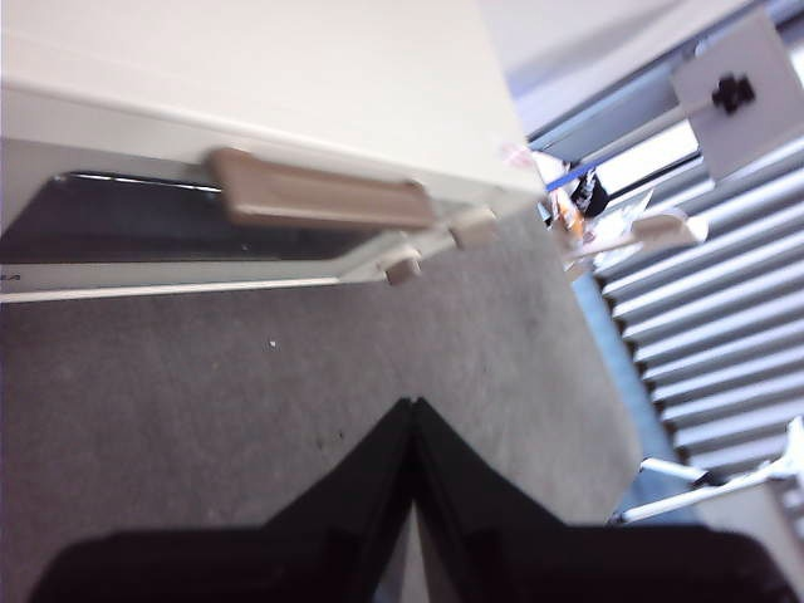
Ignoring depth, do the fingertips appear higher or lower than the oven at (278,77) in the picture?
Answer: In the picture, the fingertips appear lower than the oven at (278,77).
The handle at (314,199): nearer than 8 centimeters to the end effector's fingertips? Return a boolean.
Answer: false
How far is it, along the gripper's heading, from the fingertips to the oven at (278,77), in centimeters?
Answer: Around 14.2 centimeters forward.
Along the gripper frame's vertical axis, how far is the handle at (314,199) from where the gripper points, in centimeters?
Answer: Go 2.8 centimeters up.
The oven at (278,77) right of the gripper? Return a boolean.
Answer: false
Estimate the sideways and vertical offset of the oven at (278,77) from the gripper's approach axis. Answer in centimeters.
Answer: Go 5.5 centimeters left and 7.5 centimeters up.
